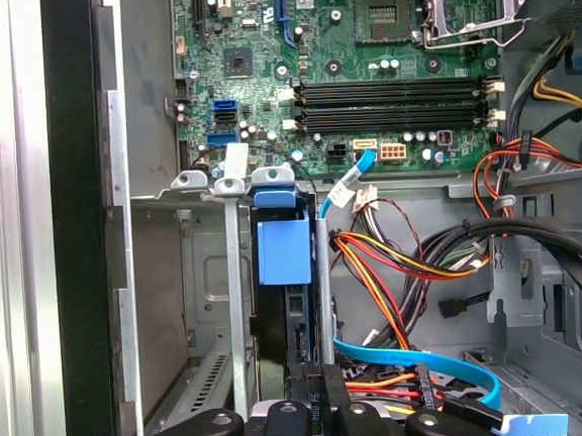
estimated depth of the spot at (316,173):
31cm
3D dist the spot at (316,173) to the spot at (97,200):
19cm
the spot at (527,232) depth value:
24cm
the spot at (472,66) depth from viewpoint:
31cm
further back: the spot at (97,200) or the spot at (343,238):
The spot at (343,238)
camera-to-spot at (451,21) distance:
30cm
